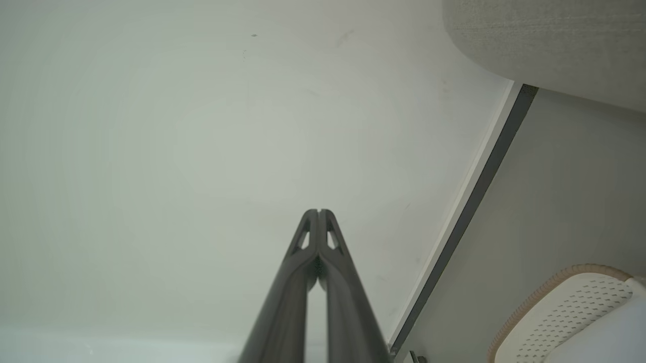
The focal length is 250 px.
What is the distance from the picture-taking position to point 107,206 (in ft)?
1.958

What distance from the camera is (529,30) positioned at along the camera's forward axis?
19.7 cm

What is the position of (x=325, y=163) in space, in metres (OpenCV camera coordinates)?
(0.010, -0.088, 0.577)

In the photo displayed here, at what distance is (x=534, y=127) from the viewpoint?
515 mm

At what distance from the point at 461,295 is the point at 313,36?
764mm

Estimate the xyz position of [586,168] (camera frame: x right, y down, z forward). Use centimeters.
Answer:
(47.2, -5.7, 41.0)

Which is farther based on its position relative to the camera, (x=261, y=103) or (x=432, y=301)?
(x=432, y=301)

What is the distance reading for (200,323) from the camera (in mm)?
872

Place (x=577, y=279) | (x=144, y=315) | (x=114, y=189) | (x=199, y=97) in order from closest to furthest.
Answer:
(x=577, y=279) < (x=199, y=97) < (x=114, y=189) < (x=144, y=315)

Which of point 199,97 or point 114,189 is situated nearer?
point 199,97

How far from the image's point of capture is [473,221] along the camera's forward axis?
26.93 inches

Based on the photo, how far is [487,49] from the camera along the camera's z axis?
0.271 metres

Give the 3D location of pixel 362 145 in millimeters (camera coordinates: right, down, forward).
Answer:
(93, -125, 559)

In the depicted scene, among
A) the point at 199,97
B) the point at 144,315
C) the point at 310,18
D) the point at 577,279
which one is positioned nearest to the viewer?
the point at 577,279

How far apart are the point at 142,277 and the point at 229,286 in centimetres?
25.9

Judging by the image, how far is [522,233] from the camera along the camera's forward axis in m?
0.530

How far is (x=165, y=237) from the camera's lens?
2.171ft

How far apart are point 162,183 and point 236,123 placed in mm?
240

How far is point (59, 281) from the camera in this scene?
71.2cm

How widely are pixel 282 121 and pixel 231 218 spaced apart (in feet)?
0.949

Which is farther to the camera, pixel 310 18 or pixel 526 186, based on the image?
pixel 526 186

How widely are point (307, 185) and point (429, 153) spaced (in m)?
0.302

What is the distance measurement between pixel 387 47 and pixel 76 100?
619 mm
